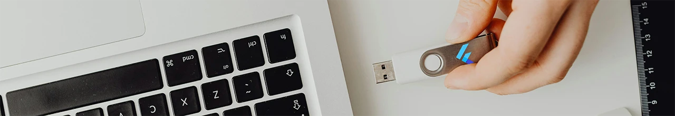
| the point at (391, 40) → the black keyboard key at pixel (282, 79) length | 0.07 m |
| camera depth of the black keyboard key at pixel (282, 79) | 0.30 m |
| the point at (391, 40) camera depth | 0.32 m |
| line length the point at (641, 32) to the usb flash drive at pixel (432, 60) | 0.13 m |
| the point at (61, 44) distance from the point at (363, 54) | 0.17 m |
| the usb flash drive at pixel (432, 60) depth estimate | 0.30 m |
